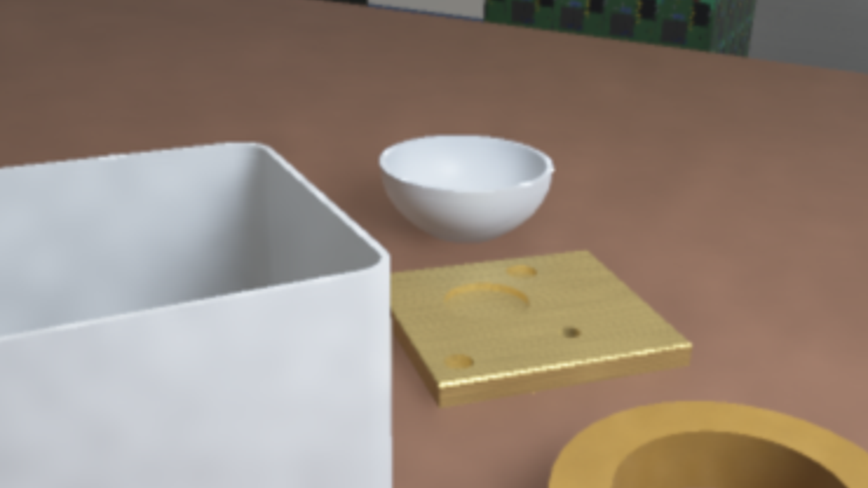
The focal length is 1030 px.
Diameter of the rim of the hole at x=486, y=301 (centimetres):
3.8
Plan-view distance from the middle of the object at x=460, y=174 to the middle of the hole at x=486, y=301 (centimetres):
11.1
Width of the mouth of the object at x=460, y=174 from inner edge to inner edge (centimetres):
8.5
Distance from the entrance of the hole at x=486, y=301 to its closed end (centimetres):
0.4
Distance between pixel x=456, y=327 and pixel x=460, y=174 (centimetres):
17.3
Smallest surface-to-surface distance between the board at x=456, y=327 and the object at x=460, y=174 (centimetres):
2.8
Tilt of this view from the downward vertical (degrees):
67
